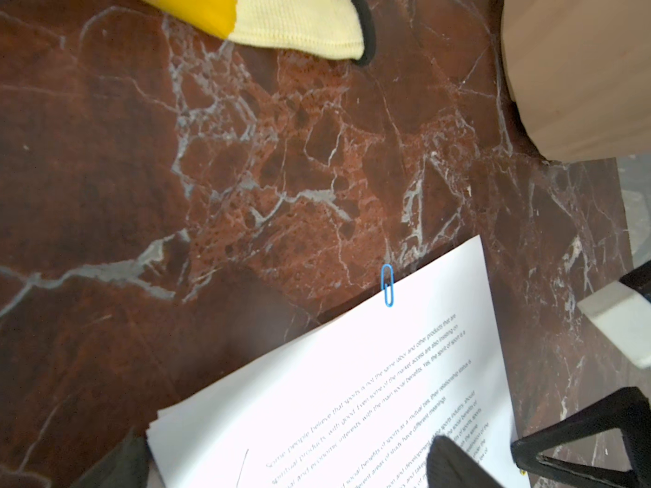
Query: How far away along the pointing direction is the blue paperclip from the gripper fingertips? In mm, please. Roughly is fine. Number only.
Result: 81
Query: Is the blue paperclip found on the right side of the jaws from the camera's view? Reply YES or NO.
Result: YES
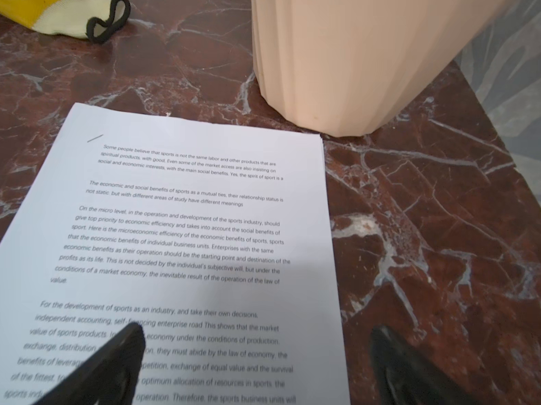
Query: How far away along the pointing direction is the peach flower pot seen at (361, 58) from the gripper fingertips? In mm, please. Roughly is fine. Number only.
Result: 104
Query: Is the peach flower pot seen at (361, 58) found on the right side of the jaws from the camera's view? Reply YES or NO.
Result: YES
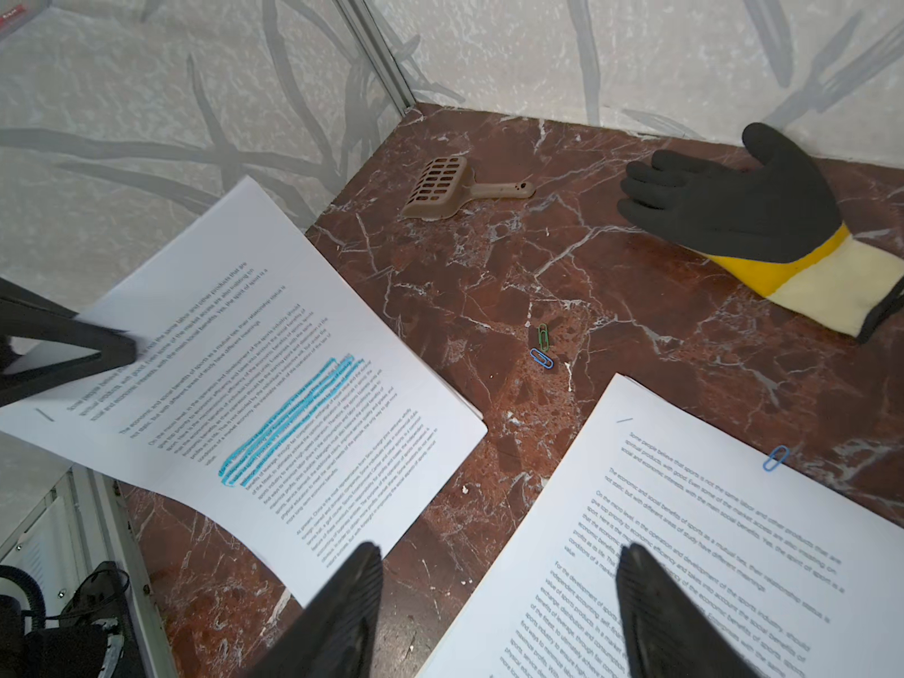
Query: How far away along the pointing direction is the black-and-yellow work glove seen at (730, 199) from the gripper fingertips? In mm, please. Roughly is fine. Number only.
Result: 284
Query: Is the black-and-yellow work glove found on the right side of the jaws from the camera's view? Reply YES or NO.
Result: YES
